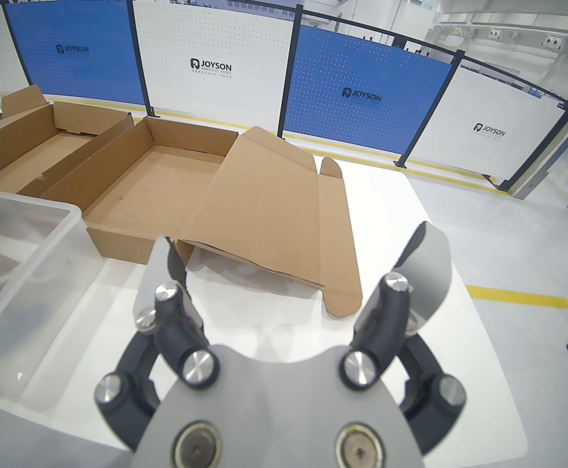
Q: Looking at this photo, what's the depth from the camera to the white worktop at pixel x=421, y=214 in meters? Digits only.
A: 0.48
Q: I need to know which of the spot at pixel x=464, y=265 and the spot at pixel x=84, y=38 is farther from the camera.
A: spot at pixel x=84, y=38
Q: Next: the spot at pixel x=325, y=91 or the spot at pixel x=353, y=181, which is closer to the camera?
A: spot at pixel x=353, y=181
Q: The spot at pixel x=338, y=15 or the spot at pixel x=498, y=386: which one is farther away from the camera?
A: spot at pixel x=338, y=15
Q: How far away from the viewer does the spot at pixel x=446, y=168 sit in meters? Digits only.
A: 2.53
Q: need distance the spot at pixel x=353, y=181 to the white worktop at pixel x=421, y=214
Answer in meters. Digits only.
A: 0.17
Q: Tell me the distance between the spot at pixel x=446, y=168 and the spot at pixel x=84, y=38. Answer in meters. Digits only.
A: 4.18
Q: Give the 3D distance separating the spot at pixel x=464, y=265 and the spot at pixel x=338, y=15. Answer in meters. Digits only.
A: 2.61
